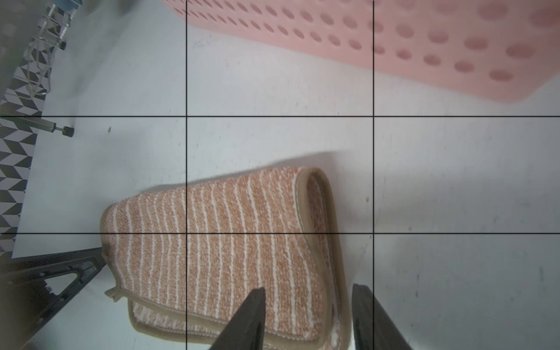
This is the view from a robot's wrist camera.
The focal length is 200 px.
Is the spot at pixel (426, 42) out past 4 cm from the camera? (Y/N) Y.
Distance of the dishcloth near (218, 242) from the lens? Roughly 15.7 cm.
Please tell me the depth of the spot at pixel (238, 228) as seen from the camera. Roughly 14.8 cm.
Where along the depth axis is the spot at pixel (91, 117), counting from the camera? 30.1 cm from the camera.
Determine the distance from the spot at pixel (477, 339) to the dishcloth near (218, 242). The distance is about 16.1 cm.
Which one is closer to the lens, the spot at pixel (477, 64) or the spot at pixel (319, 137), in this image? The spot at pixel (477, 64).
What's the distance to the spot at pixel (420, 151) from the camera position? 11.2 cm, roughly.
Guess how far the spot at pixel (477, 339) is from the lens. About 9.4 cm from the camera.
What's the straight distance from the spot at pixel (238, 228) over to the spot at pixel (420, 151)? That's roughly 12.9 cm.
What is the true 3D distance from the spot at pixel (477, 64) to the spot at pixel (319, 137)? Around 8.2 cm, point to point.
